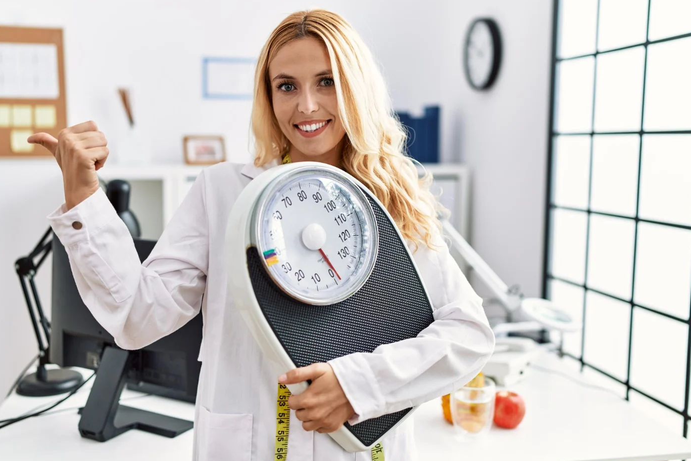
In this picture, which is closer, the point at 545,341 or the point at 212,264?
the point at 212,264

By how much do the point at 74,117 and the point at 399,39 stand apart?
1.64 meters

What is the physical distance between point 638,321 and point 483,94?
1.31m

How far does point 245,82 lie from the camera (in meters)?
3.06

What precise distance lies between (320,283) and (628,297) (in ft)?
4.99

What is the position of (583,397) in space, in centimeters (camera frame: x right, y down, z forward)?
(69, 49, 179)

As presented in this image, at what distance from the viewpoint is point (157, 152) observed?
2994 millimetres

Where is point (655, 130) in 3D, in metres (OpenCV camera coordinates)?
(0.97, -0.31, 1.91)

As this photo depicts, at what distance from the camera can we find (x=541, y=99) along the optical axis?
96.8 inches

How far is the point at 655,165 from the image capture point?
6.28 feet

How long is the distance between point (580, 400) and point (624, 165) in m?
0.81

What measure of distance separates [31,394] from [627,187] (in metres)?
1.96

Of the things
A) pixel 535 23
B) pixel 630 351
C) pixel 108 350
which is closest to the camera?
pixel 108 350

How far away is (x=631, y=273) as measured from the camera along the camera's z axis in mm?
2033

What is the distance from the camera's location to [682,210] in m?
1.81

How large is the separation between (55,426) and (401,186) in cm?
110

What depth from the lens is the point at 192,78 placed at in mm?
2991

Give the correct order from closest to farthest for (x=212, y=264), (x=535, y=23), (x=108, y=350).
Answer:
(x=212, y=264) < (x=108, y=350) < (x=535, y=23)

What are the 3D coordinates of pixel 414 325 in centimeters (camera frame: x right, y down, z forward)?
(11, 15, 100)

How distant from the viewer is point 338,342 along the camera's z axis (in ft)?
2.96

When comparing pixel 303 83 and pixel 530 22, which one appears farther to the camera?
pixel 530 22

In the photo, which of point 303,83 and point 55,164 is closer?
point 303,83

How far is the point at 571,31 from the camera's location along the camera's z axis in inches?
92.0
